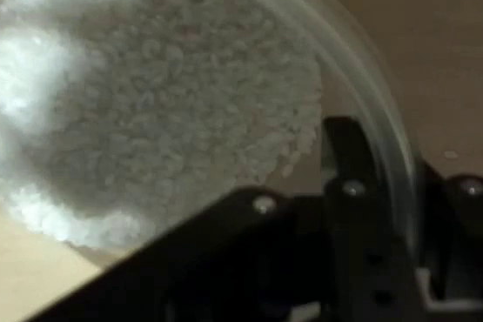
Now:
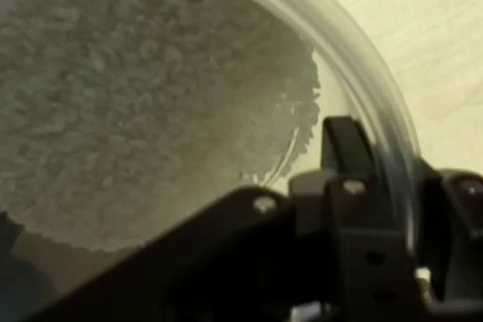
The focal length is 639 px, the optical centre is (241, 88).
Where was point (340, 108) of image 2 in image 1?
moved
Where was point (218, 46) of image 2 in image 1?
moved
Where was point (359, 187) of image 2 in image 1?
on the gripper
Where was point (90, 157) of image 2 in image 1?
moved
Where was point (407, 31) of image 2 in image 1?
hidden
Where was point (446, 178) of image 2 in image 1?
on the gripper
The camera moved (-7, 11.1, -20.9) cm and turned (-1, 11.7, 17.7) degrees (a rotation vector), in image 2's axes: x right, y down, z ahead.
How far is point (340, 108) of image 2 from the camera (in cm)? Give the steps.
Same point in image 1: it moved, so can't triangulate
Depth by eye: about 17.9 cm
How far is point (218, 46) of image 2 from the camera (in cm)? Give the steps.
Same point in image 1: it moved, so can't triangulate
Depth by eye: about 17.5 cm
